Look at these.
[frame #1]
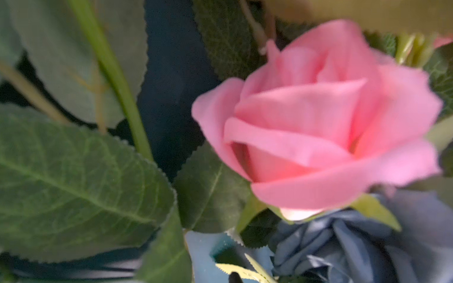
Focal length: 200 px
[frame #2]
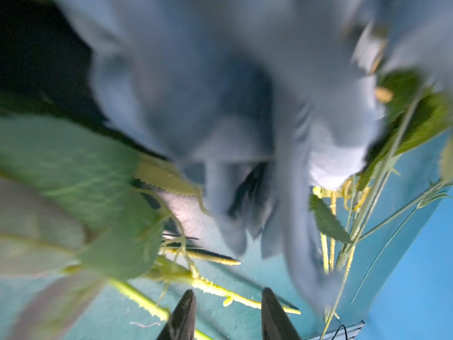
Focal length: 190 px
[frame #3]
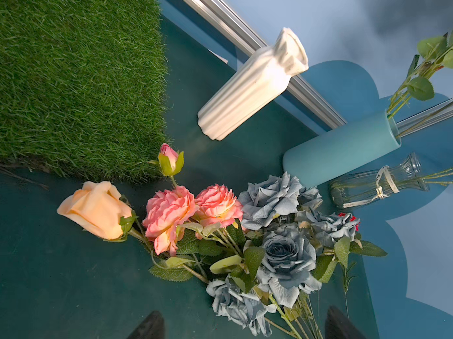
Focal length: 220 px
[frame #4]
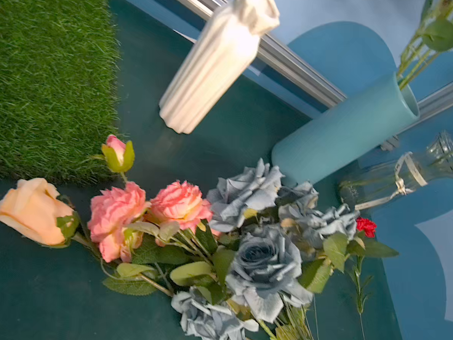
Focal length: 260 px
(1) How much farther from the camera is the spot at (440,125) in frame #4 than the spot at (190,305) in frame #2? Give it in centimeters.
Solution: 58.0
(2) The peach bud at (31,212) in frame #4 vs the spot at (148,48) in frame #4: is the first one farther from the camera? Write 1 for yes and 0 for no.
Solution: 0
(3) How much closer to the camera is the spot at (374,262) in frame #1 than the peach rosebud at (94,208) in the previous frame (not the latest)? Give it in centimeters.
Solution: 12.6
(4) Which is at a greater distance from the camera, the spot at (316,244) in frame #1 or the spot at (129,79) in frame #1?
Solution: spot at (316,244) in frame #1
